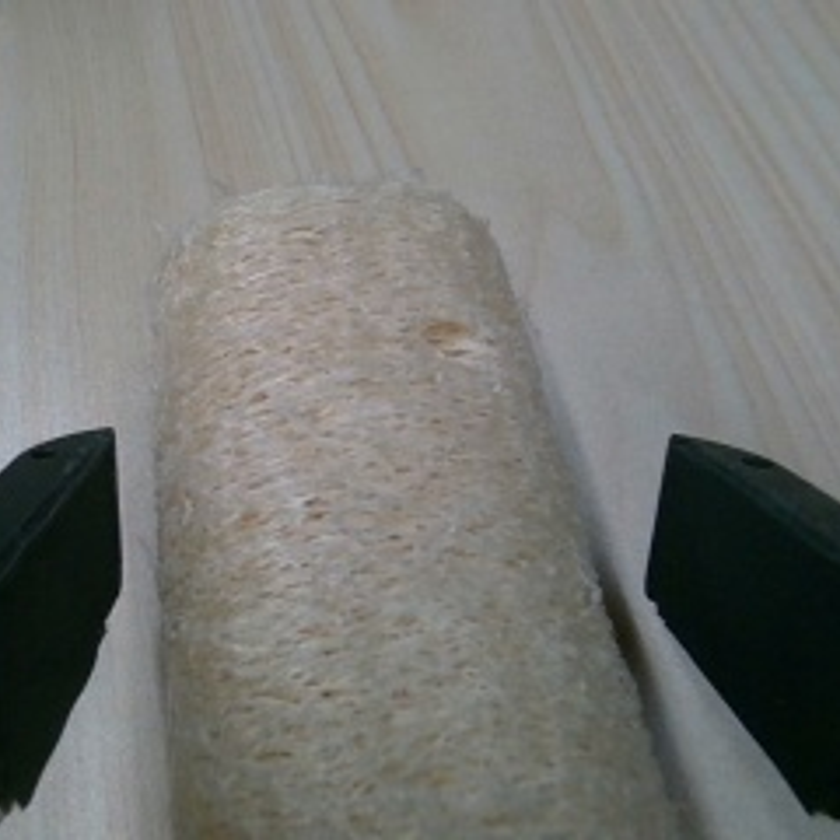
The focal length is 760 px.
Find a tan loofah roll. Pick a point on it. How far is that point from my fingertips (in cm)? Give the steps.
Where the fingertips would meet: pixel (370, 464), depth ≈ 11.2 cm
Tan loofah roll: pixel (400, 691), depth ≈ 6.6 cm
Ahead = object depth - fingertip depth = 6.6 - 11.2 = -4.6 cm
Right of the fingertips ≈ -0.1 cm
Down from the fingertips ≈ 1.7 cm
Total distance = √(ahead² + right² + down²) = √((-4.6)² + (-0.1)² + 1.7²) = 4.9 cm
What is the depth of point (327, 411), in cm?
7.8
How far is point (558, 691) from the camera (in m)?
0.068
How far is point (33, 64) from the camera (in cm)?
16.6
